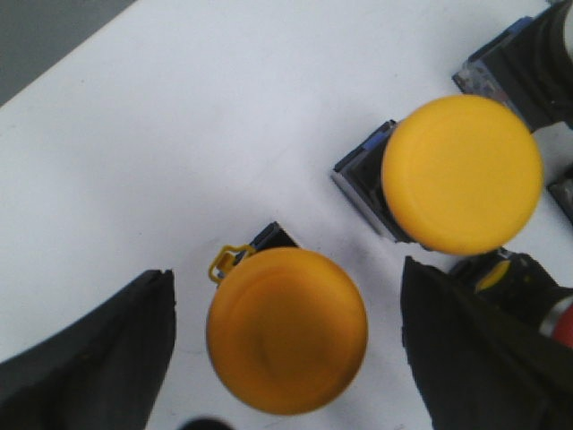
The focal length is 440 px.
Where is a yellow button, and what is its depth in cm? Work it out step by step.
Location: (286, 330)
Opposite edges: (233, 393), (325, 257)
Size in pixels = sqrt((325 - 233)^2 + (393 - 257)^2) = 164 px
Actual size: about 3.8 cm
Distance from the camera = focal length * actual size / size in pixels = 440 * 3.8 / 164 = 10.2 cm
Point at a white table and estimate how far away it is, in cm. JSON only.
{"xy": [179, 134], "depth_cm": 17.5}
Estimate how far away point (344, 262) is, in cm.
17.8
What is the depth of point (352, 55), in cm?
18.0
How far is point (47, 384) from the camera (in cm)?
6.4
